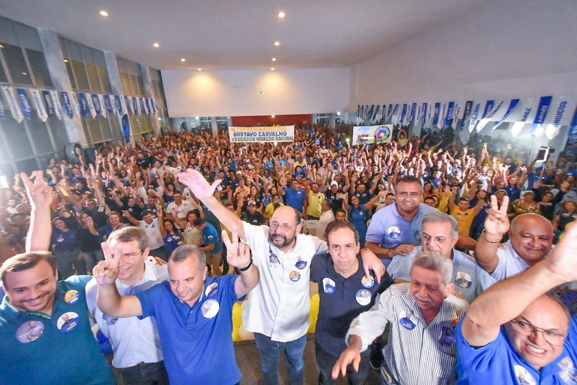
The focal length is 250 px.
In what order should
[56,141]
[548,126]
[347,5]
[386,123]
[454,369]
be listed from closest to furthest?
[454,369] → [548,126] → [347,5] → [56,141] → [386,123]

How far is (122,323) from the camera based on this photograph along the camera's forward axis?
1869 millimetres

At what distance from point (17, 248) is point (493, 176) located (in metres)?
8.78

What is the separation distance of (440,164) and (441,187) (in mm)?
1891

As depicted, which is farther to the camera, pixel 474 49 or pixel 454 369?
pixel 474 49

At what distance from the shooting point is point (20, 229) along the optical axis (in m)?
3.80

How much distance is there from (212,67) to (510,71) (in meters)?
16.1

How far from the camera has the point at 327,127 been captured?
2011 centimetres

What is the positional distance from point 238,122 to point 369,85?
1314cm

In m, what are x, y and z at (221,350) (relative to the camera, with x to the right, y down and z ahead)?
(-0.48, 1.13, 1.78)

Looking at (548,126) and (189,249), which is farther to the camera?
(548,126)

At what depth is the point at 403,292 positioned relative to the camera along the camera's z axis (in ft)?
5.59

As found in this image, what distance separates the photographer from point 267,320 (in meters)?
2.20

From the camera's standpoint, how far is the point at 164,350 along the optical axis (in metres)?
1.72

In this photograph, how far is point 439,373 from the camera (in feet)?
4.98

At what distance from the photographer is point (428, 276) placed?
1.53 metres

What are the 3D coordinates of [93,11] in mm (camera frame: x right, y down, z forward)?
(-5678, -5264, 7281)

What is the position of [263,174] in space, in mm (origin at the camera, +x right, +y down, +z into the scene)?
(-759, -524, 7434)

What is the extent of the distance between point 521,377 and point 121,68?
1758cm

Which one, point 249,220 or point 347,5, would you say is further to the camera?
point 347,5

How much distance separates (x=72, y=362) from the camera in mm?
1660

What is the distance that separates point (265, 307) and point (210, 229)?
213 centimetres

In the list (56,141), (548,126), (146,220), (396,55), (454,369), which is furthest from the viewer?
(396,55)
